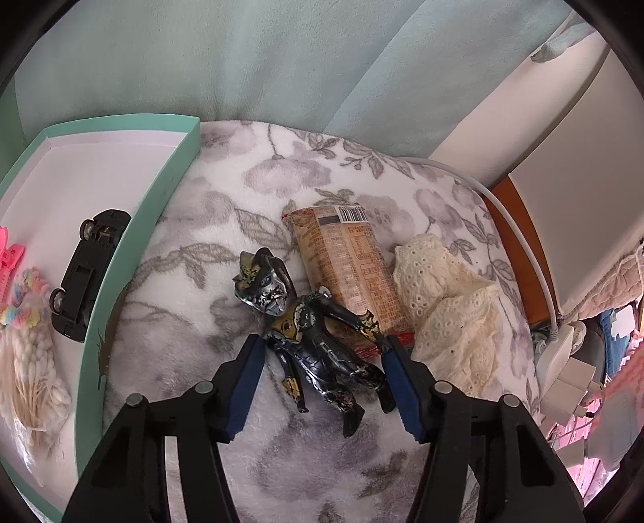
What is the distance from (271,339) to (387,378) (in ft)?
0.19

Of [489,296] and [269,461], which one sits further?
[489,296]

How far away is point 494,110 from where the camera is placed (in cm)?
18.5

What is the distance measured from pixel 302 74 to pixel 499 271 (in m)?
0.27

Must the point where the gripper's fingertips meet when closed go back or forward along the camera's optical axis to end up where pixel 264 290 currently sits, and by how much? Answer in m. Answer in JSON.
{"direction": "back", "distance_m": 0.019}

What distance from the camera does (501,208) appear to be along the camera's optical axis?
18.9cm

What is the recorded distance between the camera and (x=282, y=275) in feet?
0.38

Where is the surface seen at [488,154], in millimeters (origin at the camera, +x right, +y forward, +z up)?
(224, 244, 162)

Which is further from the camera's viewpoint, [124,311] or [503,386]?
[503,386]

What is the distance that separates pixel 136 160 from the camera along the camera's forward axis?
0.14m

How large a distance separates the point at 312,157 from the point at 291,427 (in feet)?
0.66

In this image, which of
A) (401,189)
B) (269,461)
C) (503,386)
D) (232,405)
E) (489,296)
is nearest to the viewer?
(232,405)

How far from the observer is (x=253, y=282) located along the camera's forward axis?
114 millimetres

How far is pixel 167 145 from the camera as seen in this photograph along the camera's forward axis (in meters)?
0.16

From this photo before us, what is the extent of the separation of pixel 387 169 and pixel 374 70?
0.10 metres

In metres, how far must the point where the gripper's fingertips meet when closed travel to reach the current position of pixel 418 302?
0.06

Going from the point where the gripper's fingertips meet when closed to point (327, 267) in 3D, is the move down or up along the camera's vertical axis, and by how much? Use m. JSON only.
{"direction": "up", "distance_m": 0.039}

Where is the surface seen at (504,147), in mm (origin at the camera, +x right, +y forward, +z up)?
(244, 227, 171)

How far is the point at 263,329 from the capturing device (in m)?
0.13

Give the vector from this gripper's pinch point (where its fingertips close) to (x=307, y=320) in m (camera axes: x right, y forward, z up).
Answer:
(-0.006, -0.024, 0.015)

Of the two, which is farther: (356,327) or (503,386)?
(503,386)

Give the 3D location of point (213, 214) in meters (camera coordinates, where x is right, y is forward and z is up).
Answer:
(-0.070, 0.147, 0.040)

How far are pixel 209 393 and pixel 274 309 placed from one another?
1.98 inches

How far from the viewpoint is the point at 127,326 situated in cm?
10.2

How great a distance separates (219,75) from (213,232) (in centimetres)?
13.9

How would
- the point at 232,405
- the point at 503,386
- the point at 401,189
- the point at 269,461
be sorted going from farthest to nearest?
1. the point at 401,189
2. the point at 503,386
3. the point at 269,461
4. the point at 232,405

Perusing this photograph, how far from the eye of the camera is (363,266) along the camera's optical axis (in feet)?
0.44
